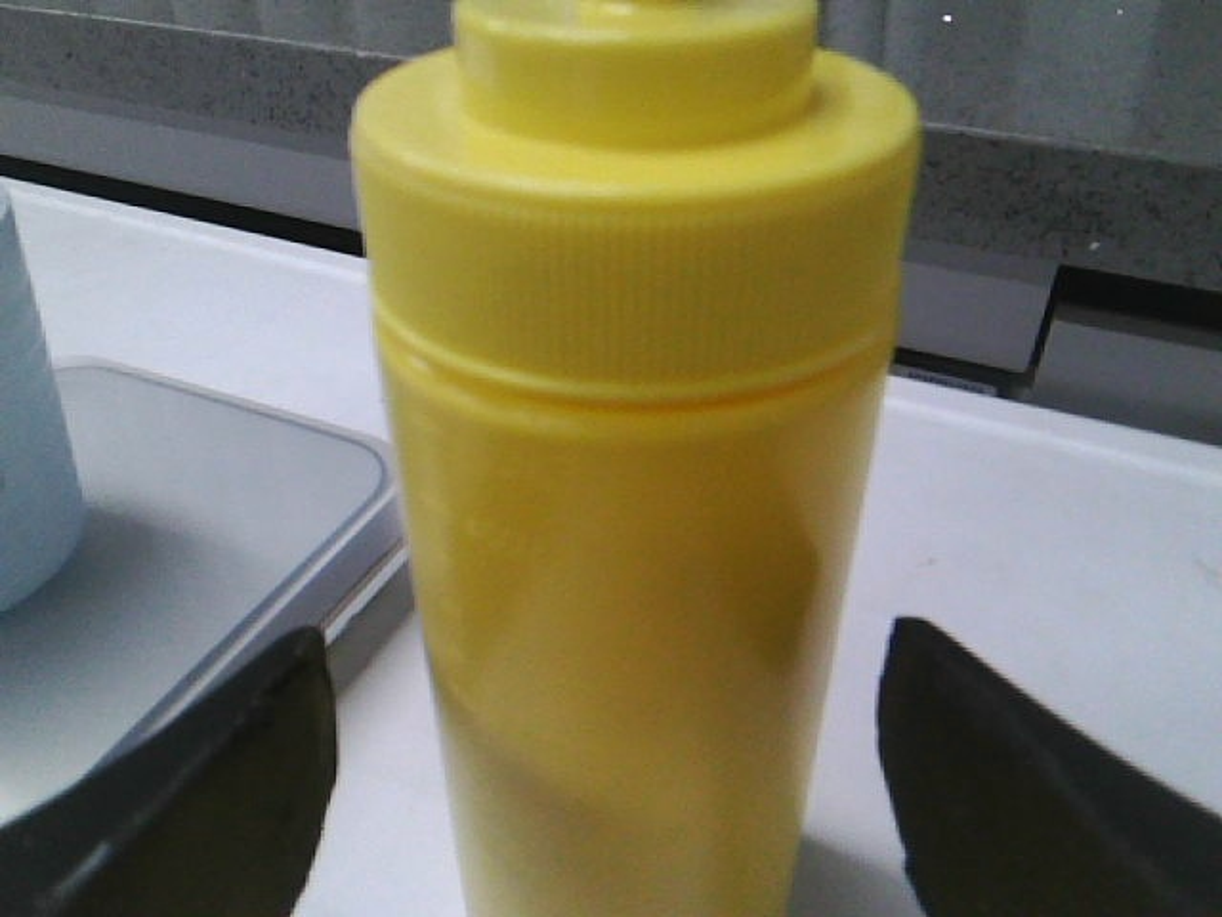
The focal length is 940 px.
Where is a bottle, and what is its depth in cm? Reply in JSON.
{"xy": [634, 205], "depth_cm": 8.2}
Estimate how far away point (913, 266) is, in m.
0.345
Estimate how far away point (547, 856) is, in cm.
13.4
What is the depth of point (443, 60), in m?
0.107
